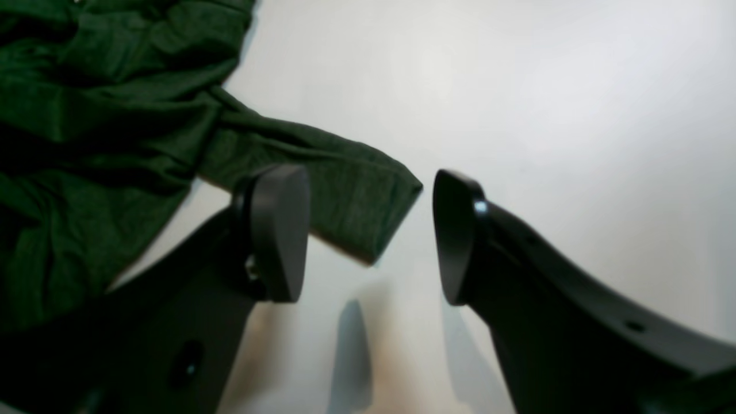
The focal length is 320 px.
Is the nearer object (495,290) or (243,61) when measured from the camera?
(495,290)

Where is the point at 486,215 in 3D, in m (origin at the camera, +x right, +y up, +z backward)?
(0.030, -0.002, -0.080)

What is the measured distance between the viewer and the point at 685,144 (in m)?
0.164

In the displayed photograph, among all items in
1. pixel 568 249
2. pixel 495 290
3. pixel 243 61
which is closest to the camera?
pixel 495 290

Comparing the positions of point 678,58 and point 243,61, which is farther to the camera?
point 243,61

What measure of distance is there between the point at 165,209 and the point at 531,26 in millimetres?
261

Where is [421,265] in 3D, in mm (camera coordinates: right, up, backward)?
(31, -33, -183)

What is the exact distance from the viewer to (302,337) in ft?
0.628

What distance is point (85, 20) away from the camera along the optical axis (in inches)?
7.33

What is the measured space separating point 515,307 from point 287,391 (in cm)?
16.7

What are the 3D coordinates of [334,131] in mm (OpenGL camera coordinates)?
(-23, 50, -210)

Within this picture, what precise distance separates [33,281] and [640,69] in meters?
0.387

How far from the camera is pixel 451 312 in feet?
0.575

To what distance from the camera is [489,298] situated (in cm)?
8.2

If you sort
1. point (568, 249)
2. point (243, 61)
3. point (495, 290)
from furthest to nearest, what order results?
point (243, 61), point (568, 249), point (495, 290)

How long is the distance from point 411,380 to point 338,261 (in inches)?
3.07

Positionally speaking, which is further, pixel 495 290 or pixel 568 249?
pixel 568 249

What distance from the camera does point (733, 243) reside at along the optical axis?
0.496 feet

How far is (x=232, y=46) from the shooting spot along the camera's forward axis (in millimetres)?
210

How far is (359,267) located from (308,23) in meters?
0.179

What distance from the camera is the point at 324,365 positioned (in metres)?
0.186

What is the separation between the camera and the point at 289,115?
22.0 cm

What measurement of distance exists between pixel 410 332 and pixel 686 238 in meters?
0.148
